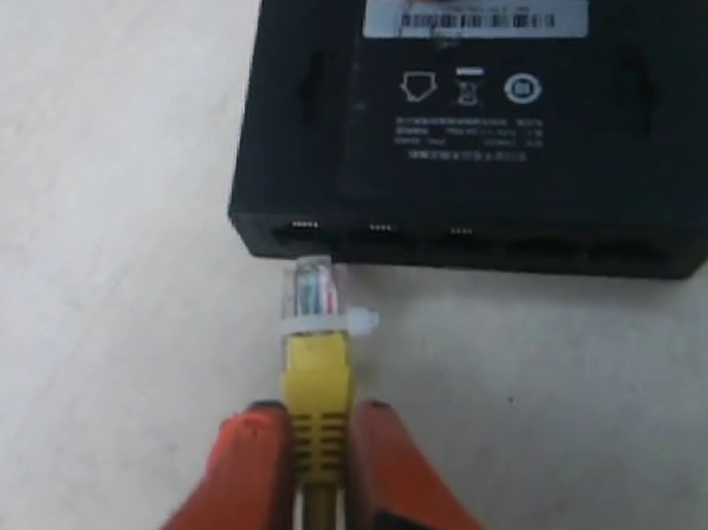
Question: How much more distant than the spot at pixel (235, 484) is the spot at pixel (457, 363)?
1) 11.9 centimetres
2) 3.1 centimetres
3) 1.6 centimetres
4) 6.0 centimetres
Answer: 4

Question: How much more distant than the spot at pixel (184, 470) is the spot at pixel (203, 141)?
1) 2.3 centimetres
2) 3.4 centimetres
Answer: 1

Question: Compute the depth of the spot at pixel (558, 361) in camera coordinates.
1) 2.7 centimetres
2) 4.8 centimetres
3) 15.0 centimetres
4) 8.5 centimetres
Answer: 3

